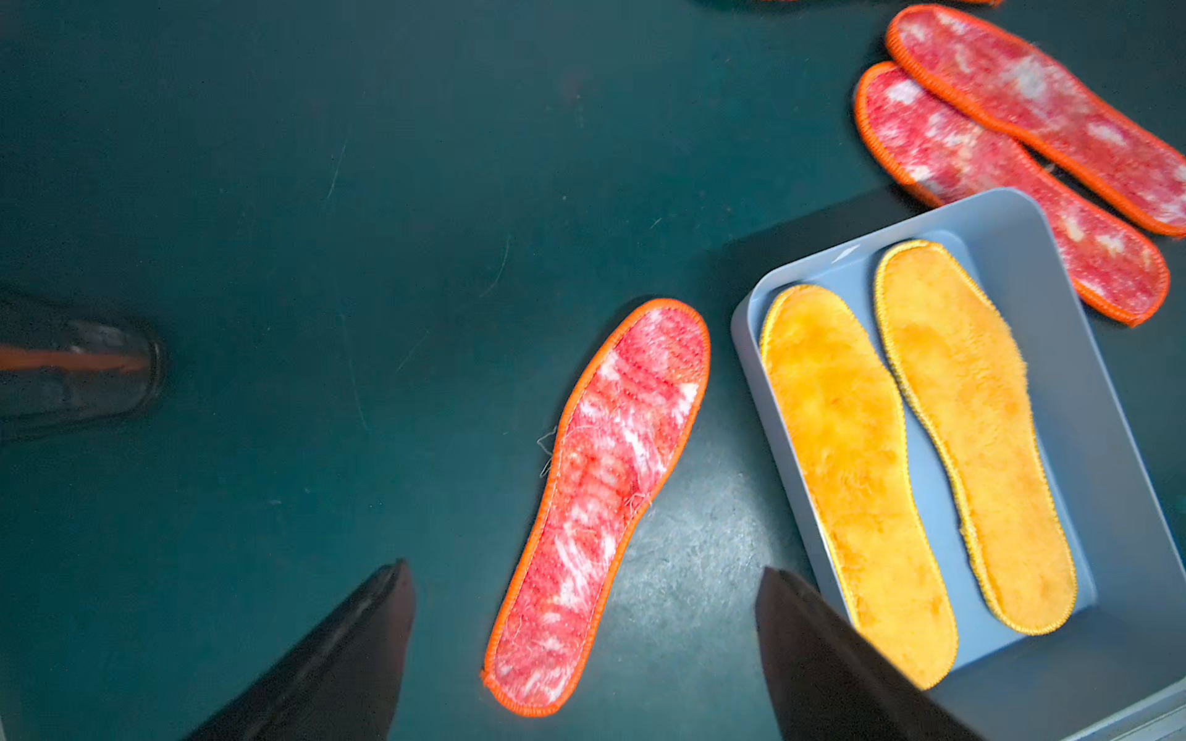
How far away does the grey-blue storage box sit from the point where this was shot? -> 9.3 in
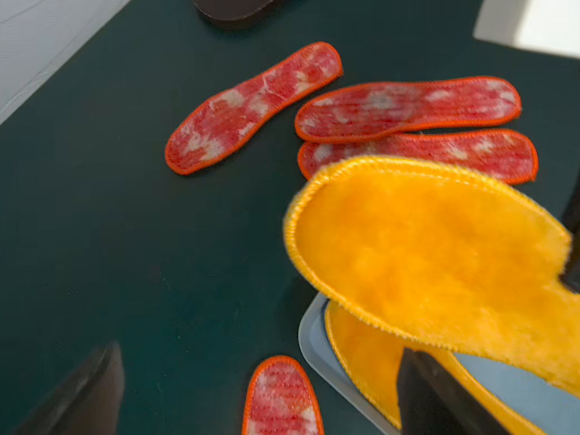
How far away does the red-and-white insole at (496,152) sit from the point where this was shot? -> 15.1 in
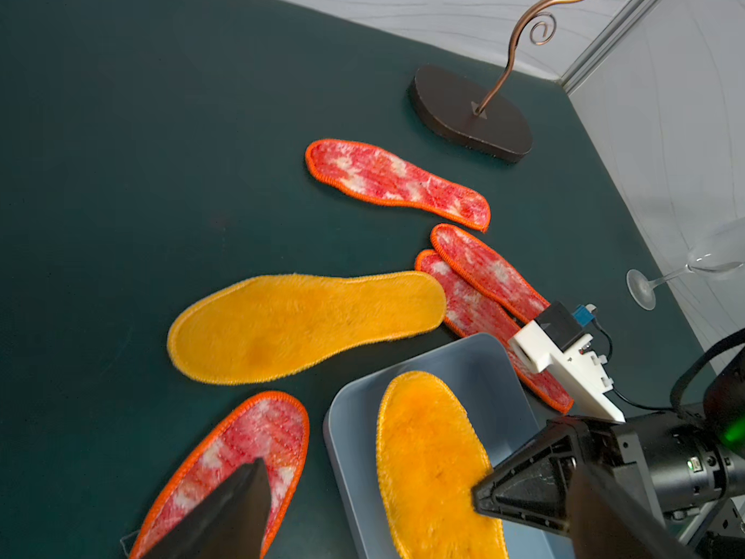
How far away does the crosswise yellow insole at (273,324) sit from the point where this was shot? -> 11.5 in
